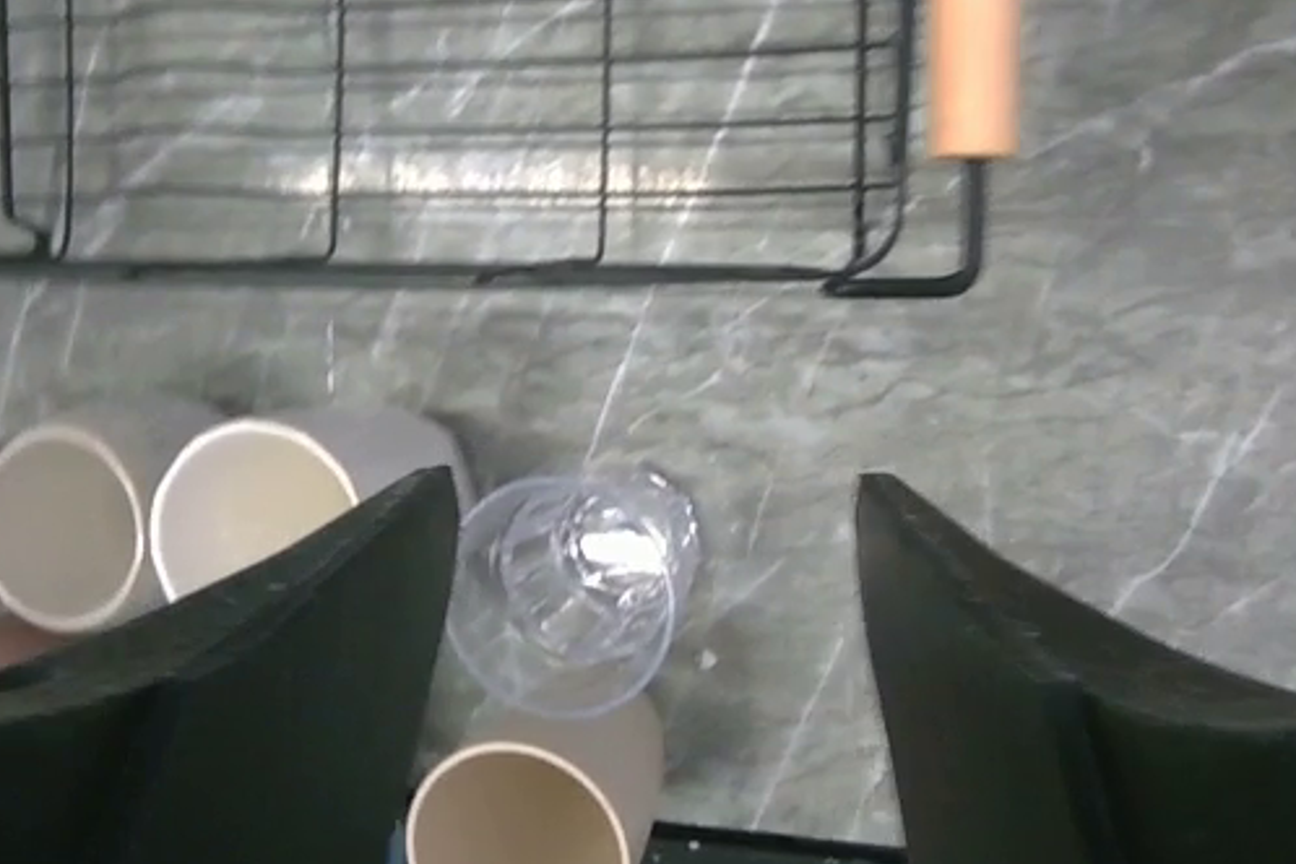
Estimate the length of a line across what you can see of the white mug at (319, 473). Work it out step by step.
Real size ≈ 11.5 cm
Edge pixels: (150, 526), (449, 433)
Apparent size = √((449 − 150)² + (526 − 433)²) = 313 px
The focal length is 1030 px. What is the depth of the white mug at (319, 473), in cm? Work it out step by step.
Distance = focal length × real size ÷ apparent size = 1030 × 11.5 ÷ 313 = 37.8 cm
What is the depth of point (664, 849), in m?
0.44
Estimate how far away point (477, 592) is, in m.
0.44
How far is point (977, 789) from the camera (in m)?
0.09
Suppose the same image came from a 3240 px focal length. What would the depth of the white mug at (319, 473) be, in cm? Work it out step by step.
Distance = focal length × real size ÷ apparent size = 3240 × 11.5 ÷ 313 = 119.0 cm
